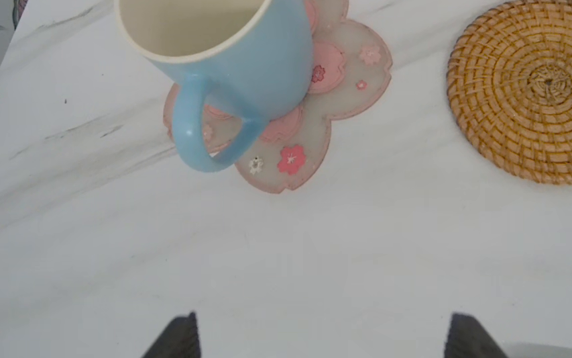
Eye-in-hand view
**Between the spot at pixel 500,18 and the rattan coaster at 550,90, how far is it?**
It comes to 2.0 inches.

**Straight-line distance, the spot at pixel 41,147 to the spot at pixel 104,179?**
I get 2.5 inches.

**Determine whether the spot at pixel 104,179 is positioned at a distance of less than 31 inches from the camera.**
Yes.

**Is the spot at pixel 41,147 farther from the camera than the rattan coaster at 550,90, or is it the other way around?**
The more distant is the spot at pixel 41,147.

**Can you tell how far the spot at pixel 500,18 is from the camera?**
Somewhere near 10.0 inches.

